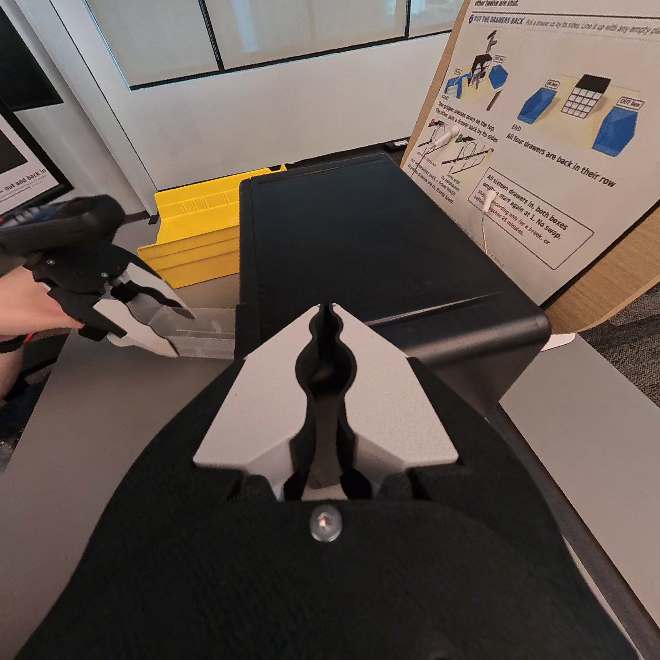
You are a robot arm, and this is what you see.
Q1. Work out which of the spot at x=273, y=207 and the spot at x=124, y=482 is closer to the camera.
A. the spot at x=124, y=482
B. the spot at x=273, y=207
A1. A.

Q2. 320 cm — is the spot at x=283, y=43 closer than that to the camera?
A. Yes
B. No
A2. A.

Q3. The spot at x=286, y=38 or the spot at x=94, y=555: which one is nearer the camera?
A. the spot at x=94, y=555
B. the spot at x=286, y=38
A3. A.

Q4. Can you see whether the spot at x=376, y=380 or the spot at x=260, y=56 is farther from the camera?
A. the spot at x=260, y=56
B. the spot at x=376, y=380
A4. A.

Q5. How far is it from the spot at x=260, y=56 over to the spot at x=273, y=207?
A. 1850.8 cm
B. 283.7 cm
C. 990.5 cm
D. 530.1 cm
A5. B.

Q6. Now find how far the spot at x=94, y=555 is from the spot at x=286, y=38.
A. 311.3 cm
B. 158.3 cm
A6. A.

